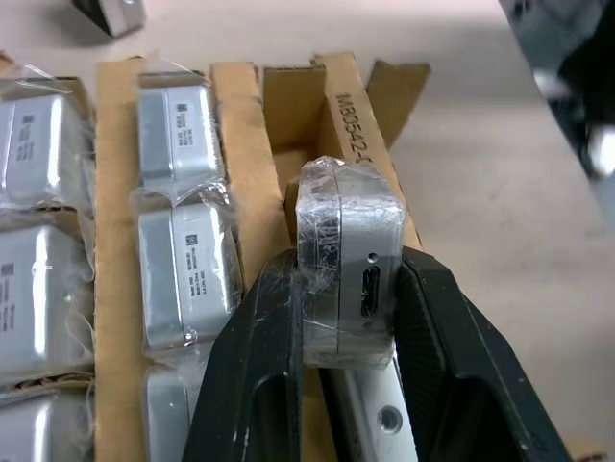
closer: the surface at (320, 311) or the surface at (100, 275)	surface at (320, 311)
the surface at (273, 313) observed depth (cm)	7.1
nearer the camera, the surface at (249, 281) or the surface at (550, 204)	surface at (249, 281)
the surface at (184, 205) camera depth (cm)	11.3
